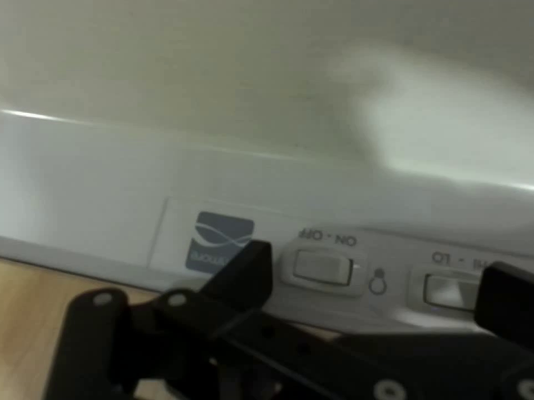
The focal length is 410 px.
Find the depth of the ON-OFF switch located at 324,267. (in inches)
Approx. 5.7 inches
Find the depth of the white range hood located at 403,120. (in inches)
Approx. 5.3 inches
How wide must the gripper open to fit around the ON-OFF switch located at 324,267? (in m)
Approx. 0.011 metres
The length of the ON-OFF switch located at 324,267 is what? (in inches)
Approx. 0.8 inches
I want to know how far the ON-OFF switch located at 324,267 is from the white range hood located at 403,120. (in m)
Approx. 0.058 metres
